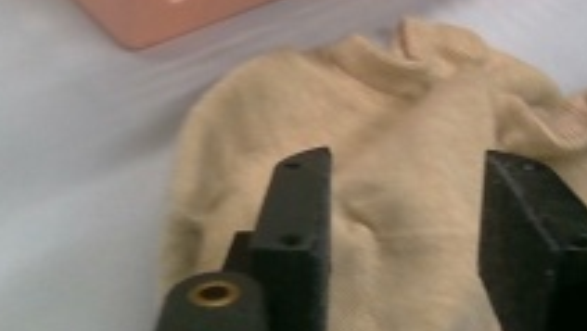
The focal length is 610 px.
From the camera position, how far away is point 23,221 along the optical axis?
0.458 ft

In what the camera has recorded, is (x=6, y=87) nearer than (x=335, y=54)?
Yes

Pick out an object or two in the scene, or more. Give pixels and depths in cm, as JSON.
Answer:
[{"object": "sock", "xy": [399, 151], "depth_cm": 15.9}]

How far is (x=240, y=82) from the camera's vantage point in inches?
6.25

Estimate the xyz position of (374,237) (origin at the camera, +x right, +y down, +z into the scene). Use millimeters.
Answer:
(19, 17, 140)

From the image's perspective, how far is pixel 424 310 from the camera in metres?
0.130

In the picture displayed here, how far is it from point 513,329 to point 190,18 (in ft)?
0.449

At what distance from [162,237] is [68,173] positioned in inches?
1.11

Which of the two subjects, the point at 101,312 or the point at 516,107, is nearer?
the point at 101,312

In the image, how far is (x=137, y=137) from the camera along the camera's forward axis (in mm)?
163

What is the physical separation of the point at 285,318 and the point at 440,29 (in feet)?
0.544

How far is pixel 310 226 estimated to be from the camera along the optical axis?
3.12 inches

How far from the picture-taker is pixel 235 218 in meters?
0.139

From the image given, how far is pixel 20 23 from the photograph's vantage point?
0.176m

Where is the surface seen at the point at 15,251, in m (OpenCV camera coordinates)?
(-0.059, 0.019, 0.135)

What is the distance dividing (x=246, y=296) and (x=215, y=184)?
0.074 m

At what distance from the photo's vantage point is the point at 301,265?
7.4 cm

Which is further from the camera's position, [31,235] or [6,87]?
[6,87]
